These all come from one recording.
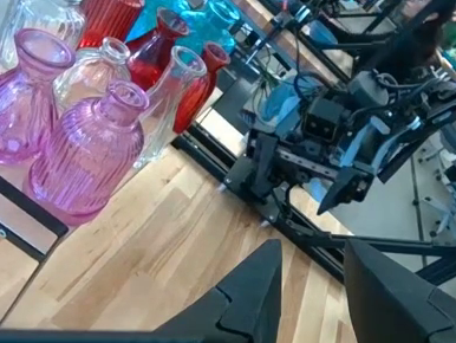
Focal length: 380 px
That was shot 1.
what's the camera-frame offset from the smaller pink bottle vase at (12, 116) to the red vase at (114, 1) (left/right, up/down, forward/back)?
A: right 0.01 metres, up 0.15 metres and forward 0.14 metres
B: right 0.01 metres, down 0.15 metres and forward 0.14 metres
A: right 0.01 metres, up 0.15 metres and forward 0.14 metres
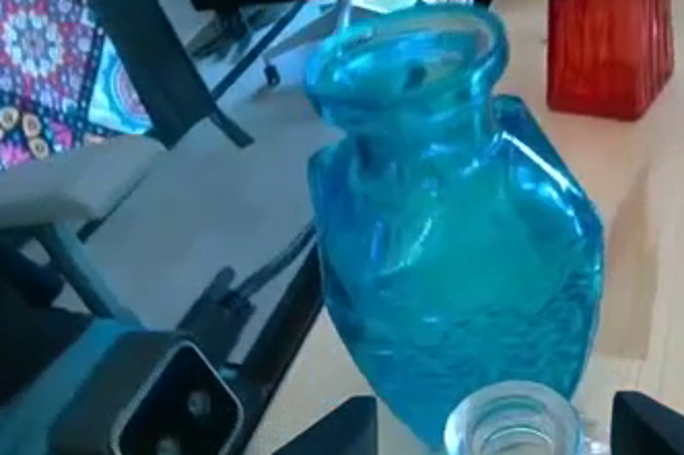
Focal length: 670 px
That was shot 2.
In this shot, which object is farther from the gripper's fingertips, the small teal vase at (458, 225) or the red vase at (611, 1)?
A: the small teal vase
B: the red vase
B: the red vase
